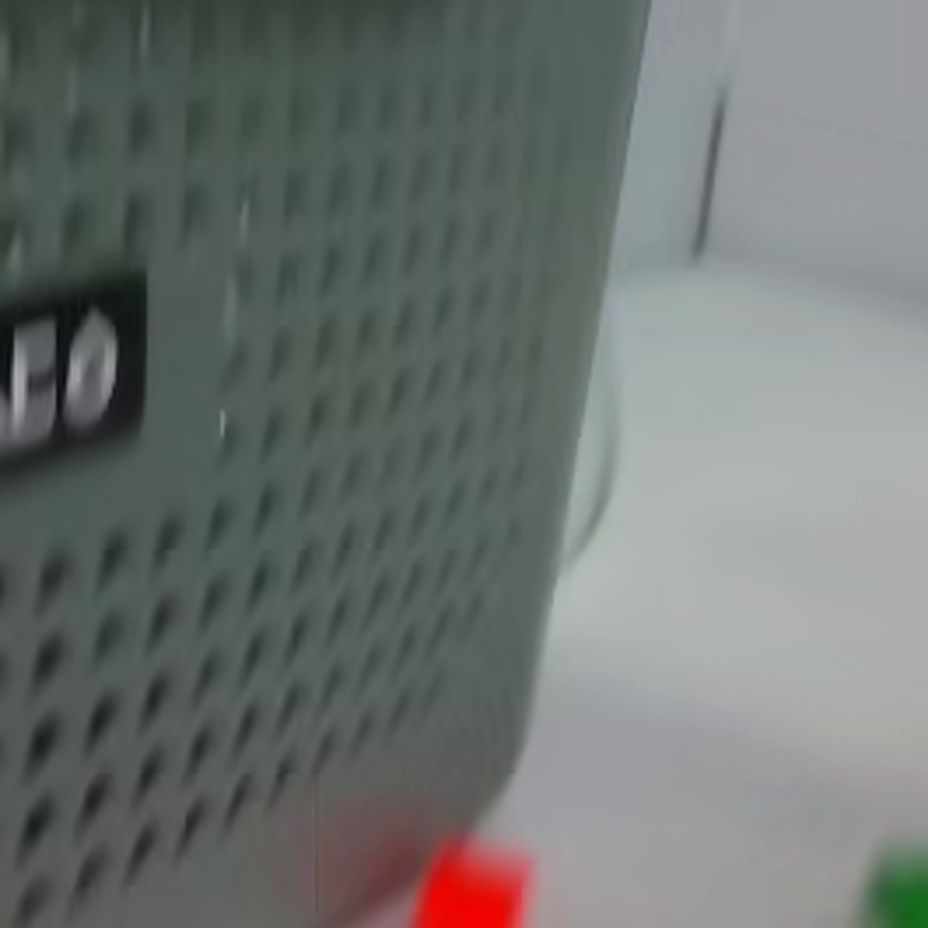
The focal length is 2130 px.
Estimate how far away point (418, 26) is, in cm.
29.0
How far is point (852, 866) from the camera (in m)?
0.38
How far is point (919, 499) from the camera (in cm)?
59.6
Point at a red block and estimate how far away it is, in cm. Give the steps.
Location: (464, 926)
Edges: (417, 899), (519, 925)
Span in the image = √((519 - 417)² + (925 - 899)²) = 105 px
Real span ≈ 1.6 cm
Depth = focal length × real span / span in the image = 2130 × 1.6 / 105 = 32.5 cm
